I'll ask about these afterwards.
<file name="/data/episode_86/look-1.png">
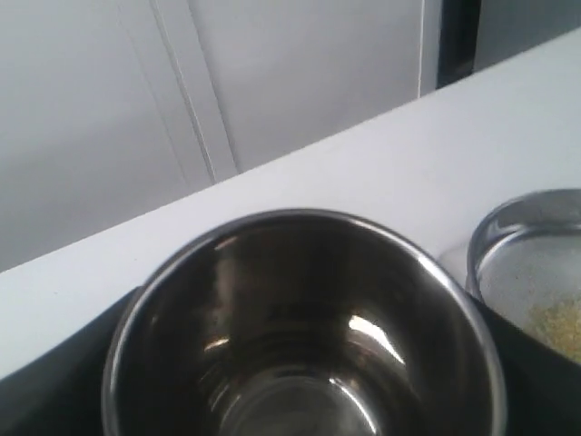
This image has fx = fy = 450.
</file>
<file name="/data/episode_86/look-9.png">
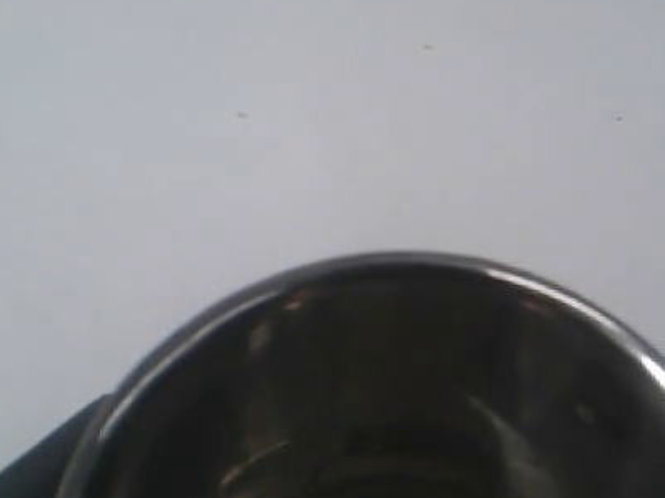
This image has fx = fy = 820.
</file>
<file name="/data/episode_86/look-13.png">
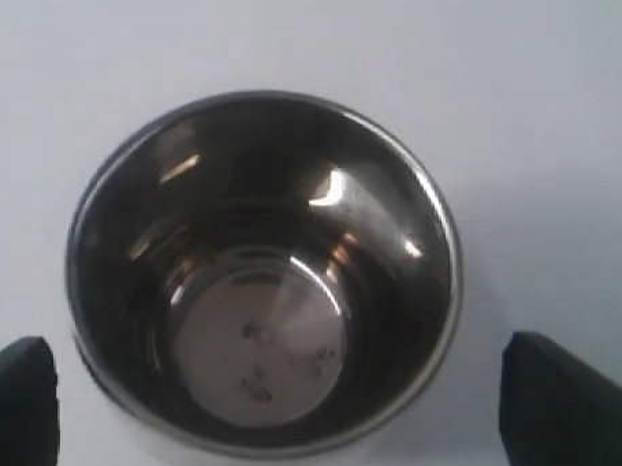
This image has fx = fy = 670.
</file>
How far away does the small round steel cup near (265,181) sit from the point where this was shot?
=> Approx. 6.1 inches
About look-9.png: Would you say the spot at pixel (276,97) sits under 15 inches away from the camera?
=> Yes
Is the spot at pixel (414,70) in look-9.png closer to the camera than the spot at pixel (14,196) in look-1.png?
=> Yes
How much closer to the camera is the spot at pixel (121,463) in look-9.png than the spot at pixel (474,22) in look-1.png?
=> 39.7 inches
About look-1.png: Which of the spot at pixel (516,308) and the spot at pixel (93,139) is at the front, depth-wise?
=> The spot at pixel (516,308)
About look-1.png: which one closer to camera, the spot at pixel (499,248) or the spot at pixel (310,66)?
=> The spot at pixel (499,248)
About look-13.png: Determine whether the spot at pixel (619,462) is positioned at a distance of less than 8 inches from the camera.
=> Yes
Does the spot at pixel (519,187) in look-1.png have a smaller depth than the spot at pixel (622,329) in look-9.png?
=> No
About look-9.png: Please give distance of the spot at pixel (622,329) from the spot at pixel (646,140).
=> Approx. 2.6 inches
